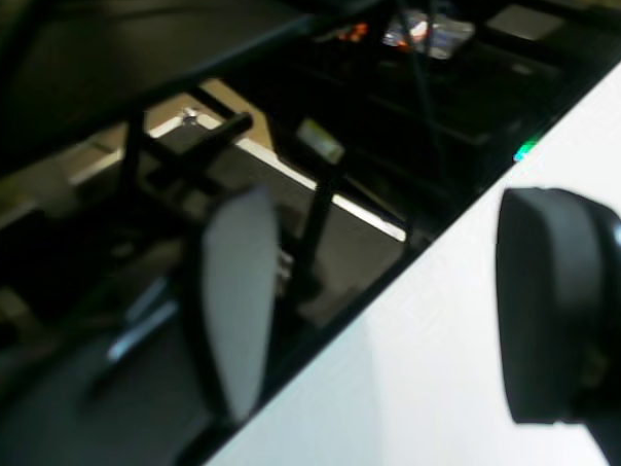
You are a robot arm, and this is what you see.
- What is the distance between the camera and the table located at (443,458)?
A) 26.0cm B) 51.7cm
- A)
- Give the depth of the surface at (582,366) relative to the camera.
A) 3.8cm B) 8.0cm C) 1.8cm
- B)
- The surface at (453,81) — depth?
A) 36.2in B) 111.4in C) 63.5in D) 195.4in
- A)
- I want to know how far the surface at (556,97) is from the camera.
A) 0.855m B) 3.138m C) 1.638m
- A)
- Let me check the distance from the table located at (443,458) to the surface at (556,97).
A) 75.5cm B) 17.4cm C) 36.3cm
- A)
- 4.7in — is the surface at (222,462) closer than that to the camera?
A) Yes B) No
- B)
